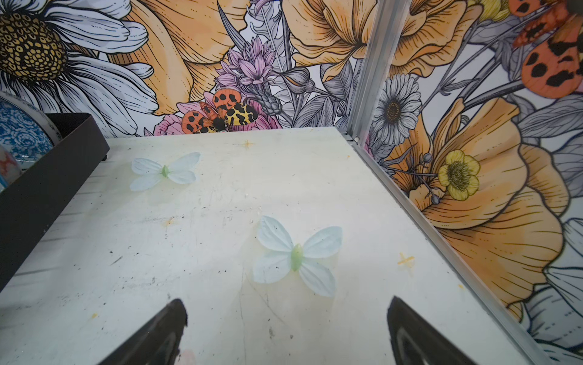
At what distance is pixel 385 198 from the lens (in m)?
0.303

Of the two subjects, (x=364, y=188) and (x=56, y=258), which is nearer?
(x=56, y=258)

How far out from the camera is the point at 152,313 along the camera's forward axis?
0.180 m

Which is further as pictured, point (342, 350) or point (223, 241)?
point (223, 241)

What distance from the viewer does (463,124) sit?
0.899 ft

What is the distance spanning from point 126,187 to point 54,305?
14.9 cm

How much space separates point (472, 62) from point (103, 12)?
505 mm

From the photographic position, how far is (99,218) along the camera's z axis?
9.81 inches

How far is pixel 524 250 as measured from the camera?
0.742 ft

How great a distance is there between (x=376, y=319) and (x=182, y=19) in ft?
1.484

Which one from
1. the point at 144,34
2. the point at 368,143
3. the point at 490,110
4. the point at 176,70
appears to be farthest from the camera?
the point at 368,143

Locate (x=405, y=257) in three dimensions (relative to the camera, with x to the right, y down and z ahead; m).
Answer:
(0.138, 0.068, 0.235)

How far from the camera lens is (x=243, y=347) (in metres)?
0.166

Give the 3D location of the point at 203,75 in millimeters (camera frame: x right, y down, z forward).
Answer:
(-148, -199, 369)

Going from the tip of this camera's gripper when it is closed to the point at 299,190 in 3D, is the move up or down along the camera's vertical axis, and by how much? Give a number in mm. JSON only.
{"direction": "up", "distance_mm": 54}

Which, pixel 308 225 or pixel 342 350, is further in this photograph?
pixel 308 225

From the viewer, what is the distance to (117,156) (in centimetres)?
34.1

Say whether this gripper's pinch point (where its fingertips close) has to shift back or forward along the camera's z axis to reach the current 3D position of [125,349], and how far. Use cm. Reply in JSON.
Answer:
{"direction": "back", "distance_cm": 3.1}

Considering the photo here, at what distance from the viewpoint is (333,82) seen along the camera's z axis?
1.405 feet

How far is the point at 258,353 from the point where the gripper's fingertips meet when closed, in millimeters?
101

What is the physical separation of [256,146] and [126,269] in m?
0.259

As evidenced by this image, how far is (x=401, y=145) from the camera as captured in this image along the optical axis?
383 mm

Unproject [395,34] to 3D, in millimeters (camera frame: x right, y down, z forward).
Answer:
(194, -264, 363)

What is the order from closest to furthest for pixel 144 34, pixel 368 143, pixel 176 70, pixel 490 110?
pixel 490 110
pixel 144 34
pixel 176 70
pixel 368 143

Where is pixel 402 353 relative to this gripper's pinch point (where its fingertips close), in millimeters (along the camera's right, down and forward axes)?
(47, 9, -14)

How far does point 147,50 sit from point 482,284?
0.585 m

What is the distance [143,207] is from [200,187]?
2.86 inches
